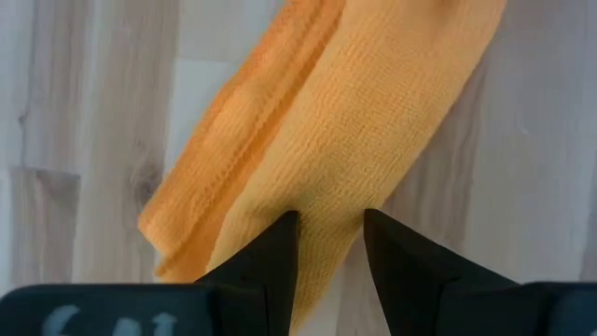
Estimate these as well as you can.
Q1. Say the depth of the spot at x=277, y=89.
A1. 12.1 centimetres, roughly.

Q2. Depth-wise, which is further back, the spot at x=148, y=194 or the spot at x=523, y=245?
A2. The more distant is the spot at x=148, y=194.

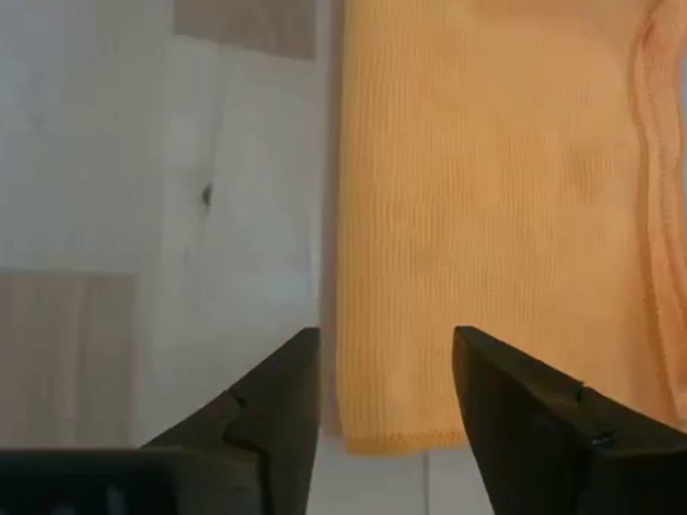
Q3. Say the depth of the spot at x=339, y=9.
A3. 17.3 centimetres, roughly.

